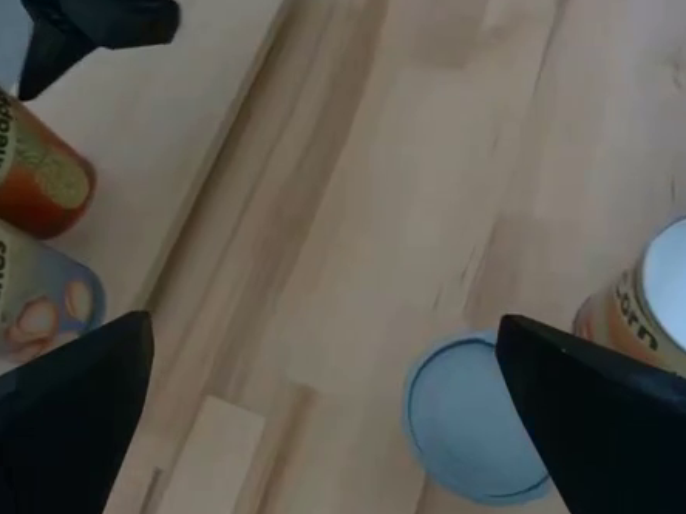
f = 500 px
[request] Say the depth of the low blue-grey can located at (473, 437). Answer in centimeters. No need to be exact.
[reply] Around 20 centimeters.
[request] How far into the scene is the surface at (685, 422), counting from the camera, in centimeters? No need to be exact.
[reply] Close to 7 centimeters.
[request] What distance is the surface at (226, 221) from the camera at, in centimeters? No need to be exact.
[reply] It's roughly 35 centimeters from the lens.
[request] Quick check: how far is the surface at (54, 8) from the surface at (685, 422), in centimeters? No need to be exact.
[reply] 29 centimeters or so.
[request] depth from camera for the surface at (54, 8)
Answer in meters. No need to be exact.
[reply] Roughly 0.23 meters from the viewpoint.
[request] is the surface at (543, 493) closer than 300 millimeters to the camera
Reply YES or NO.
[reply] YES
